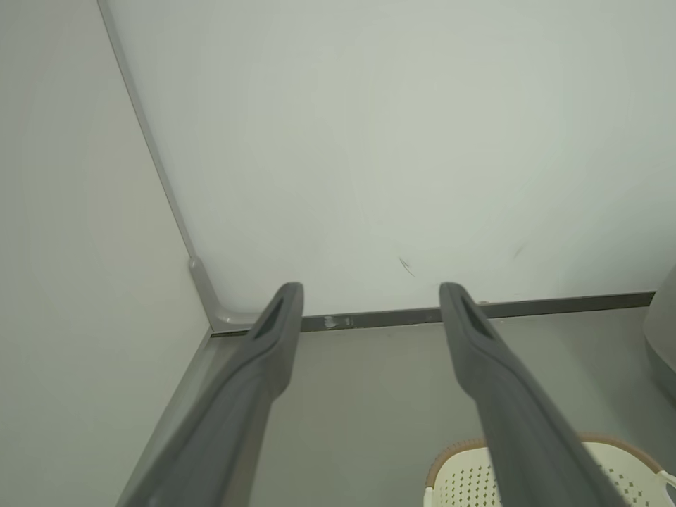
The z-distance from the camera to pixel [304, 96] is 697 millimetres.
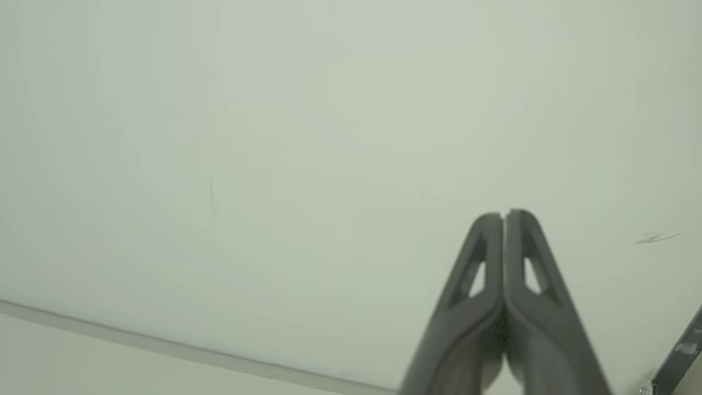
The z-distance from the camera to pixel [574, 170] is 756 millimetres.
